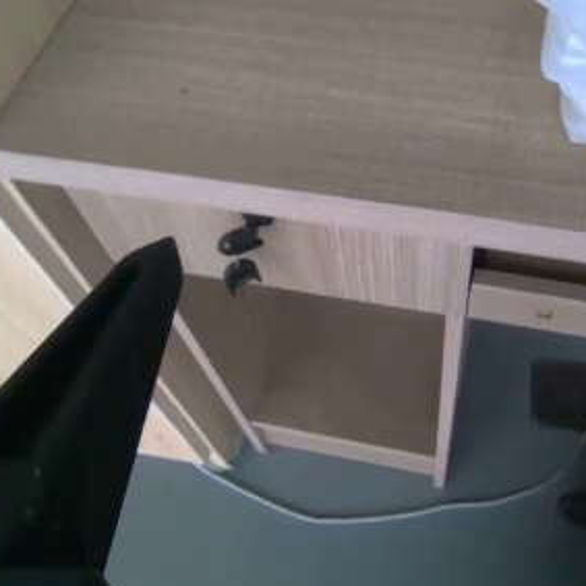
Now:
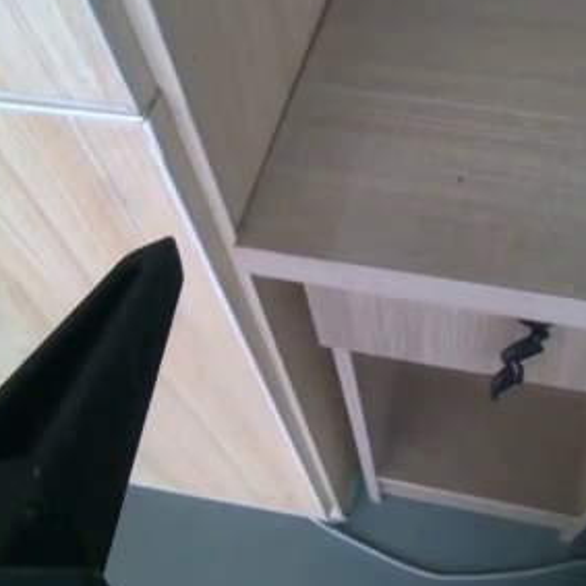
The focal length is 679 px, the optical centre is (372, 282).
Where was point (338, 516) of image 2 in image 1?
[221, 464]
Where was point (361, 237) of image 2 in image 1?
[86, 138]
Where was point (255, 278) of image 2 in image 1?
[17, 183]
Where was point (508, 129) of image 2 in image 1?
[239, 50]
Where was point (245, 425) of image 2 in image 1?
hidden
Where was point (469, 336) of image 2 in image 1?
[209, 234]
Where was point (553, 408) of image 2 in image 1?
[423, 359]
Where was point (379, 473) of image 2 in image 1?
[251, 417]
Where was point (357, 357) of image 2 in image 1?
hidden
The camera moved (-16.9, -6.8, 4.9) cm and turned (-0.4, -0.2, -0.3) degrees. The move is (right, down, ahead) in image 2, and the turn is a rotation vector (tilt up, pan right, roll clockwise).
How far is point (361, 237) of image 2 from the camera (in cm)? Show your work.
In image 1: (86, 138)
Lens distortion: small
Without the rotation = (86, 138) rotated by (0.4, 0.2, 0.3) degrees = (89, 132)
Disparity in x = 89 − 361 = -272 px
Pixels from centre = 89 − 372 = -283 px
Depth = (focal length × move right − pixels from centre × move ahead) ÷ disparity = (679 × (-16.9) − (-283) × 4.9) ÷ (-272) = (-11475.1 − (-1386.7)) ÷ (-272) = -10088.4 ÷ (-272) = 37.1 cm
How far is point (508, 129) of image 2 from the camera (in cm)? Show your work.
In image 1: (239, 50)
Lens distortion: small
Without the rotation = (239, 50) rotated by (0.4, 0.2, 0.3) degrees = (242, 44)
Disparity in x = 242 − 508 = -266 px
Pixels from centre = 242 − 372 = -130 px
Depth = (focal length × move right − pixels from centre × move ahead) ÷ disparity = (679 × (-16.9) − (-130) × 4.9) ÷ (-266) = (-11475.1 − (-637)) ÷ (-266) = -10838.1 ÷ (-266) = 40.7 cm
